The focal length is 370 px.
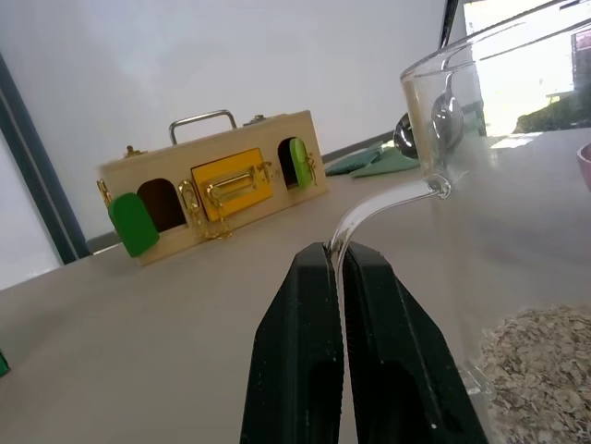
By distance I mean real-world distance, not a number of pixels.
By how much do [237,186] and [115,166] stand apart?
15.1cm

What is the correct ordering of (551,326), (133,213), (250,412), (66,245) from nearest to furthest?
(250,412) → (551,326) → (133,213) → (66,245)

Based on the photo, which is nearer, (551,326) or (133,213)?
(551,326)

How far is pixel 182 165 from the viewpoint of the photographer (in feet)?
1.508

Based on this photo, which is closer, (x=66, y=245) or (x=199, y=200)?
(x=199, y=200)

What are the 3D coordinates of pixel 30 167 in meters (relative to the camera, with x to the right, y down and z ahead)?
(-0.498, -0.104, 0.668)

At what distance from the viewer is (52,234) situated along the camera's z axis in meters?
0.689

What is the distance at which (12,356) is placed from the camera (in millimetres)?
299

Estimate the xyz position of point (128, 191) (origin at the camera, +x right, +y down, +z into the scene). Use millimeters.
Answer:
(-201, -38, 431)

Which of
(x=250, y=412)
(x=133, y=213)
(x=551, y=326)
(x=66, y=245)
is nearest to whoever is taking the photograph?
(x=250, y=412)

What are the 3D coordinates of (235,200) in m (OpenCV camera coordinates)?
(-0.084, -0.032, 0.492)

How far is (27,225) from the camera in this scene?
64.9 centimetres

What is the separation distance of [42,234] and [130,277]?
378 millimetres

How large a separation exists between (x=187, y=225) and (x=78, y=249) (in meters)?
0.389

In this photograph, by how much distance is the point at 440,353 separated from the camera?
0.062 m

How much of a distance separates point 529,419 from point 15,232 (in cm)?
78.2

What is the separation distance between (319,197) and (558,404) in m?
0.467

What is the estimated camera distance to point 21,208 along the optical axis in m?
0.642

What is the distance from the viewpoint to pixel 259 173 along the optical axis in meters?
0.513

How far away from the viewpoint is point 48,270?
0.681m

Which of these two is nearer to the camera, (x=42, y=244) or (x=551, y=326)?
(x=551, y=326)

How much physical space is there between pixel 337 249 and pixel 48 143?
2.564 feet

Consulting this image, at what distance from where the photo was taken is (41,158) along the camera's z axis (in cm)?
67.7
